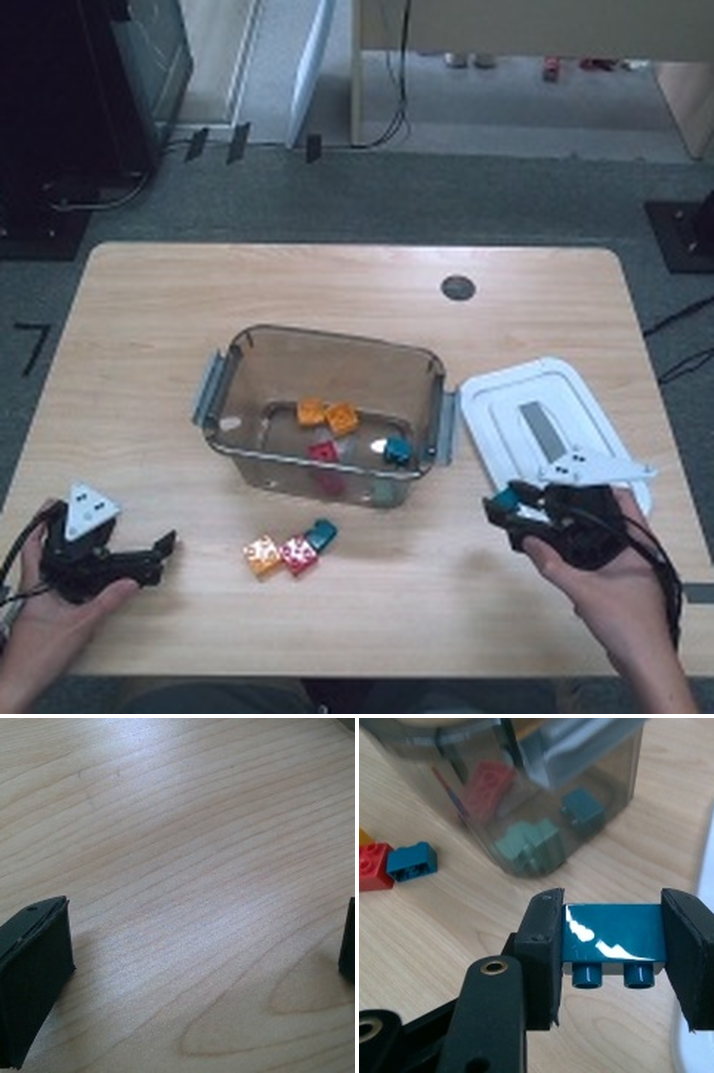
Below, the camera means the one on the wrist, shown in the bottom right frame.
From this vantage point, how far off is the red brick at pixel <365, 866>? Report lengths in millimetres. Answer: 234
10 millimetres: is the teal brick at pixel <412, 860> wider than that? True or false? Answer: True
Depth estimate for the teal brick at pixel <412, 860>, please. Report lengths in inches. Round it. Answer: 9
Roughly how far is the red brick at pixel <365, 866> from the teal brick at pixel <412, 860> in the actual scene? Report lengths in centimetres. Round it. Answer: 3
